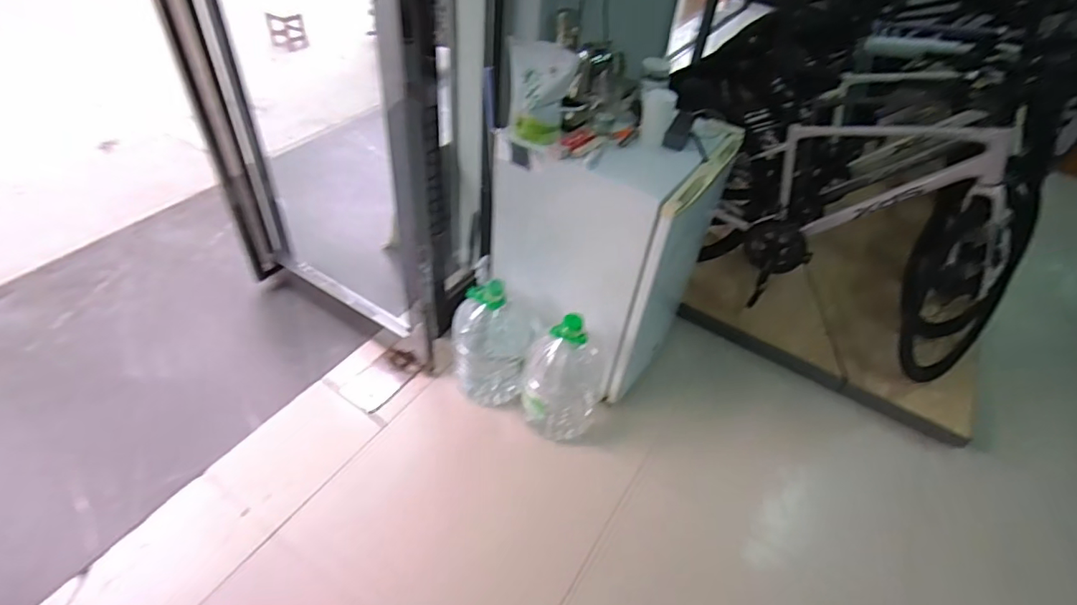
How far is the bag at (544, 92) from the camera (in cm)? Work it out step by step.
Opposite edges: (544, 41), (544, 145)
True size ≈ 25.9 cm
Apparent size = 145 − 41 = 104 px
Focal length ≈ 550 px
Distance from the camera = focal length × true size / apparent size = 550 × 25.9 / 104 = 137.0 cm
